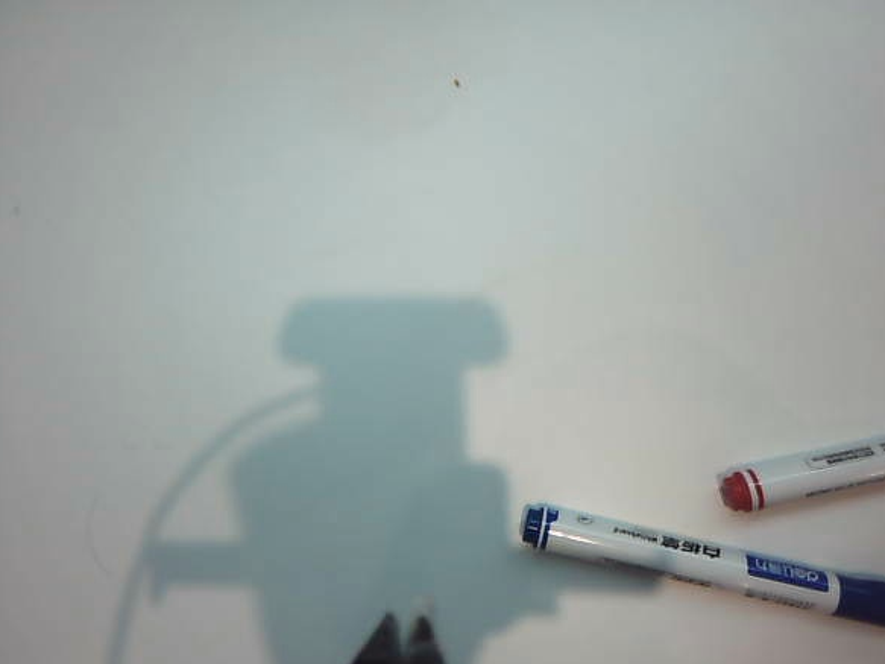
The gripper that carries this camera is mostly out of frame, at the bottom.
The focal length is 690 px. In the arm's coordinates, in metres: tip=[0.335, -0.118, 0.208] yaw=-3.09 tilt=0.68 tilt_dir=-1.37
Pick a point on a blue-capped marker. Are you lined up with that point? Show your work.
Blue-capped marker: pixel (551, 528)
Spot straight below the gripper: (497, 542)
Gap right in the picture ≈ 0.020 m
Gap up in the picture ≈ 0.007 m
Picture right, in the arm's axes = (cos(yaw), sin(yaw)) = (cos(-3.09), sin(-3.09)) = (-0.999, -0.052)
Picture up, in the arm's axes = (-sin(yaw), cos(yaw)) = (0.052, -0.999)
Move = gap right * picture right + gap up * picture up = 0.020 * (-0.999, -0.052) + 0.007 * (0.052, -0.999) = (-0.020, -0.008) m
Goal = tip + move = (0.335, -0.118) + (-0.020, -0.008) = (0.315, -0.126) m
Length of the move = sqrt((-0.020)^2 + (-0.008)^2) = 0.022 m
Lined up (within 0.02 m)? 0.022 >= 0.02, so no
